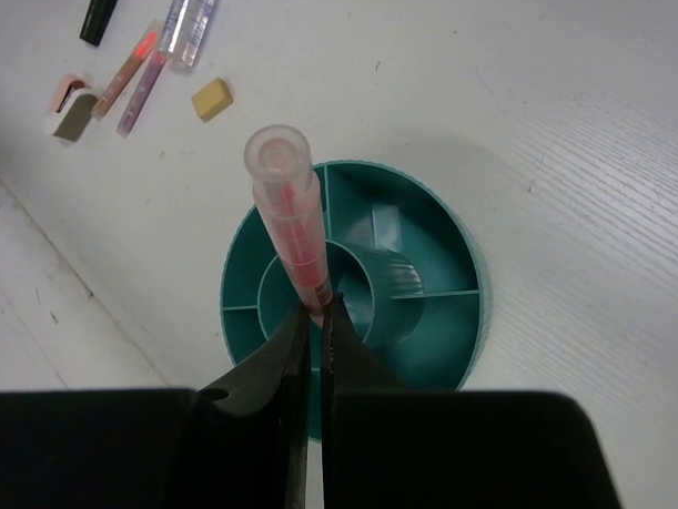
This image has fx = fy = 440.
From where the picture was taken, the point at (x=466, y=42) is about 30 cm away.
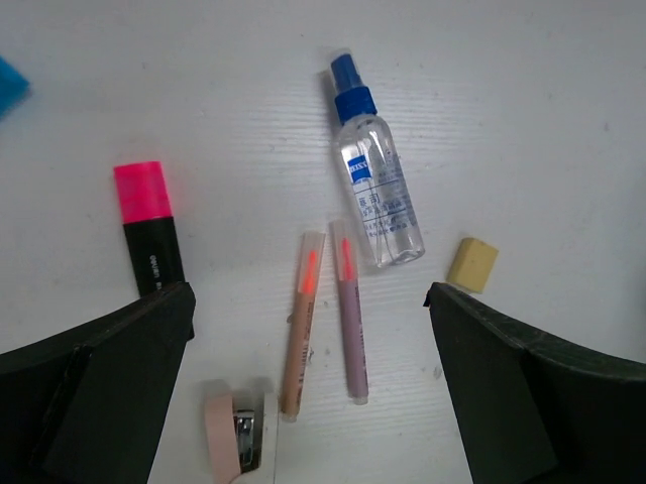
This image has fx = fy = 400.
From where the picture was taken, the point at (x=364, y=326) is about 26 cm away.
